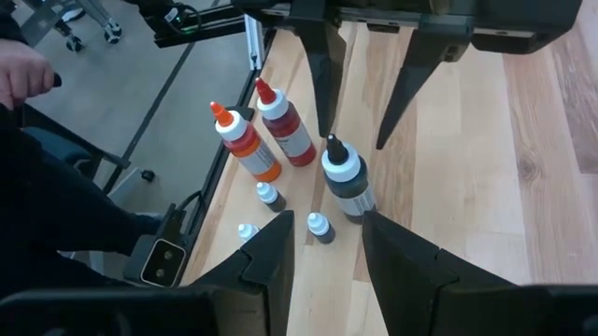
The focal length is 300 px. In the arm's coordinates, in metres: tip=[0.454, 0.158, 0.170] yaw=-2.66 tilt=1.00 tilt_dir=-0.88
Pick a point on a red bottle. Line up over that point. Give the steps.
Red bottle: pixel (285, 126)
Where the gripper would land: (379, 311)
Offset right in the image ~ -0.061 m
Offset up in the image ~ 0.157 m
Image right, in the arm's axes = (cos(yaw), sin(yaw)) = (cos(-2.66), sin(-2.66)) = (-0.886, -0.463)
Image up, in the arm's axes = (-sin(yaw), cos(yaw)) = (0.463, -0.886)
Move = offset right * image right + offset up * image up = -0.061 * (-0.886, -0.463) + 0.157 * (0.463, -0.886) = (0.127, -0.111) m
Goal = tip + move = (0.454, 0.158) + (0.127, -0.111) = (0.581, 0.047) m
Distance to move = sqrt(0.127**2 + (-0.111)**2) = 0.169 m
Lined up already (within 0.02 m)? 0.169 >= 0.02, so no
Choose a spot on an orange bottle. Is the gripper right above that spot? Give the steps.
Orange bottle: pixel (245, 145)
Where the gripper would land: (379, 311)
Offset right in the image ~ -0.103 m
Offset up in the image ~ 0.144 m
Image right, in the arm's axes = (cos(yaw), sin(yaw)) = (cos(-2.66), sin(-2.66)) = (-0.886, -0.463)
Image up, in the arm's axes = (-sin(yaw), cos(yaw)) = (0.463, -0.886)
Move = offset right * image right + offset up * image up = -0.103 * (-0.886, -0.463) + 0.144 * (0.463, -0.886) = (0.158, -0.080) m
Goal = tip + move = (0.454, 0.158) + (0.158, -0.080) = (0.612, 0.078) m
Distance to move = sqrt(0.158**2 + (-0.080)**2) = 0.177 m
Lined up (within 0.02 m)? 0.177 >= 0.02, so no
